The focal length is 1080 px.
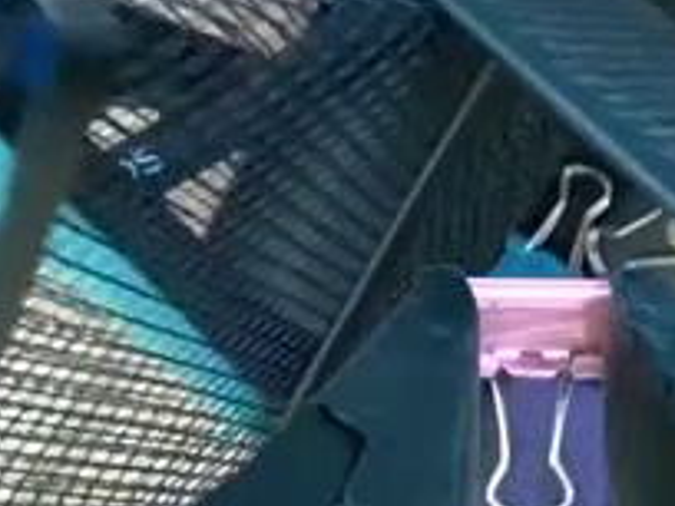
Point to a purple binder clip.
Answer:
(534, 421)

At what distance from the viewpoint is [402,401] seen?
3.00 inches

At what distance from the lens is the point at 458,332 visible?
0.089 metres

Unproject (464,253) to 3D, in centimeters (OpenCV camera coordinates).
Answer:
(2.0, 0.0, 16.3)

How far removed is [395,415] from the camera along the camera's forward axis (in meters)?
0.074

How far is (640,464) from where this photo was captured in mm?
76

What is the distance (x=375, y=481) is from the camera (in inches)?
2.59

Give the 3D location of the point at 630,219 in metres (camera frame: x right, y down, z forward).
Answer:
(0.043, -0.005, 0.156)

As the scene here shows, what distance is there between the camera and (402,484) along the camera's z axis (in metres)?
0.066

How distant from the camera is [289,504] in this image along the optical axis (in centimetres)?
6.3

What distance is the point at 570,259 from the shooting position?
163 millimetres
